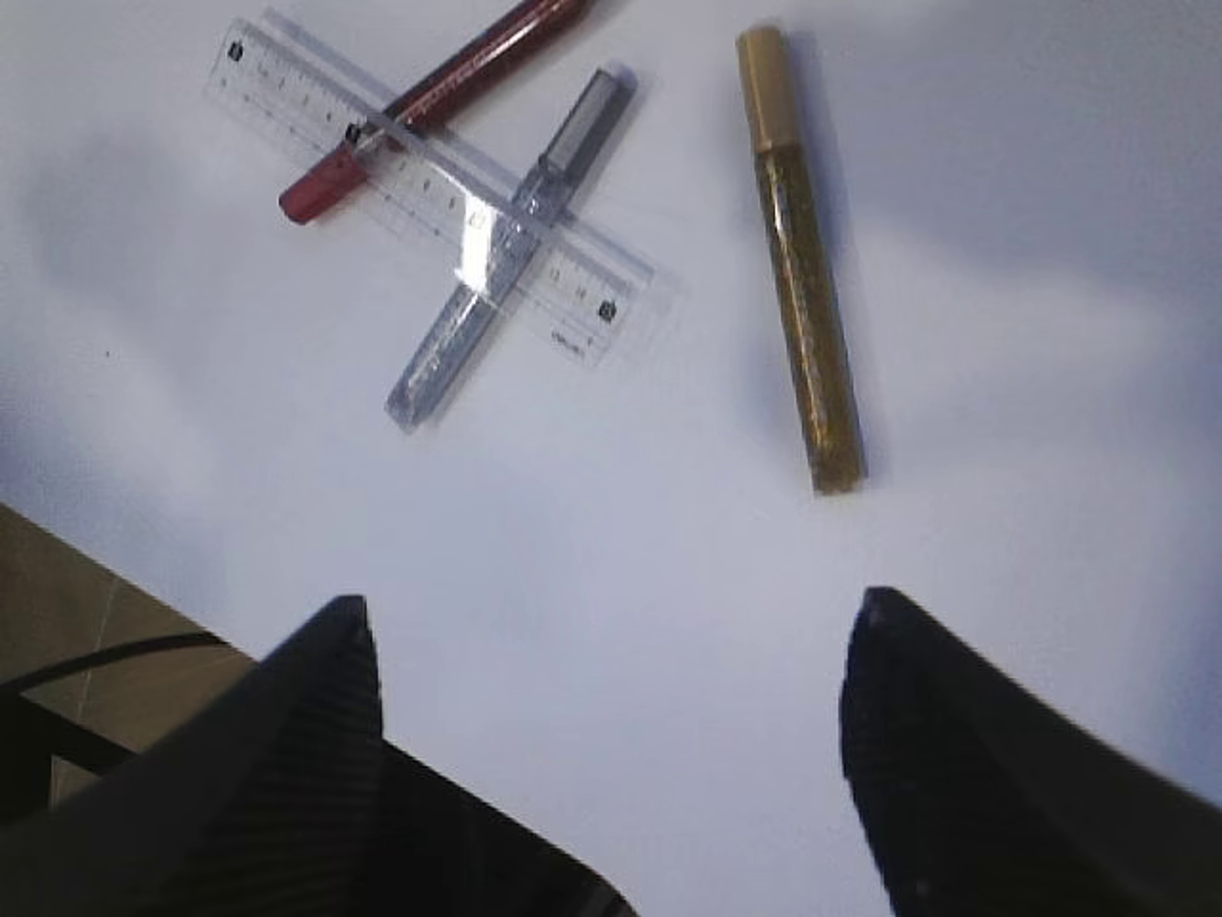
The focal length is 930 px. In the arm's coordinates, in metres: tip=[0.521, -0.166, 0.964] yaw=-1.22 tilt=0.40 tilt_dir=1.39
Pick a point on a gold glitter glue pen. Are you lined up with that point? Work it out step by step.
Gold glitter glue pen: at (799, 262)
Spot straight below the gripper: (789, 384)
Offset right in the image: about 0.003 m
Offset up in the image: about 0.036 m
Image right, in the arm's axes = (cos(yaw), sin(yaw)) = (cos(-1.22), sin(-1.22)) = (0.344, -0.939)
Image up, in the arm's axes = (-sin(yaw), cos(yaw)) = (0.939, 0.344)
Move = offset right * image right + offset up * image up = 0.003 * (0.344, -0.939) + 0.036 * (0.939, 0.344) = (0.035, 0.010) m
New position = tip + move = (0.521, -0.166) + (0.035, 0.010) = (0.556, -0.156) m
Distance to move = sqrt(0.035^2 + 0.010^2) = 0.036 m
Lined up (within 0.02 m)? 0.036 >= 0.02, so no
